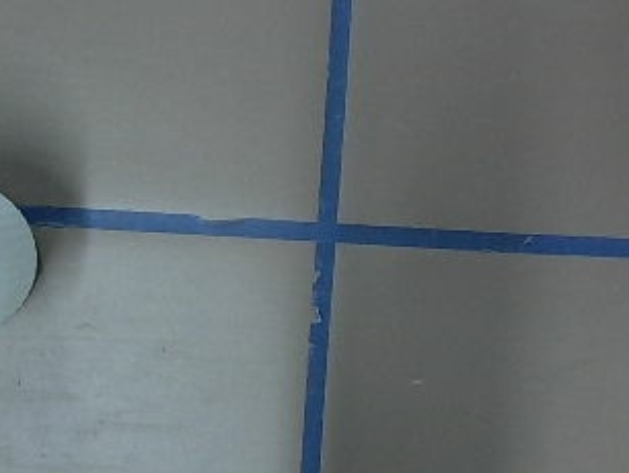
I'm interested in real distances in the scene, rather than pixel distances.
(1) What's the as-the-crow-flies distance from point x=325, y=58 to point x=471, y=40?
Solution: 7.3 centimetres
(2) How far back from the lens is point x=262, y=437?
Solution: 48.9 centimetres
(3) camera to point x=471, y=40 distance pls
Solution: 47.9 centimetres
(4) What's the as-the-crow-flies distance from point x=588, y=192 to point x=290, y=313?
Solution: 16.2 centimetres
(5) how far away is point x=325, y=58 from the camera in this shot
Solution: 47.7 centimetres
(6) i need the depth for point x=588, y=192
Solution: 48.6 centimetres
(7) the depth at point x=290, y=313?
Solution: 48.5 centimetres
